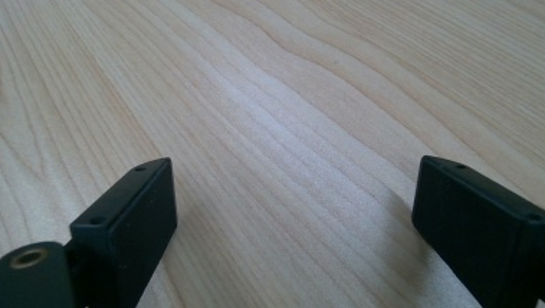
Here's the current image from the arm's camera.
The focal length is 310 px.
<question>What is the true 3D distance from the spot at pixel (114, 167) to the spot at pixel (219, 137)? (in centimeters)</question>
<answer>approx. 3.9 centimeters</answer>
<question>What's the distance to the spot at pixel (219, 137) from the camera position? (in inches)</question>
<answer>approx. 4.7 inches</answer>
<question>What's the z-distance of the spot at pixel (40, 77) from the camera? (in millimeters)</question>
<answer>approx. 130 millimeters</answer>
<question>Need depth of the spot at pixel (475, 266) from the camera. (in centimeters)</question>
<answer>approx. 7.1 centimeters</answer>
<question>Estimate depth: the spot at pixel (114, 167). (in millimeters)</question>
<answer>approx. 111 millimeters</answer>
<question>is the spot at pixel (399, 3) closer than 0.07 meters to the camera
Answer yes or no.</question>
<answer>no</answer>
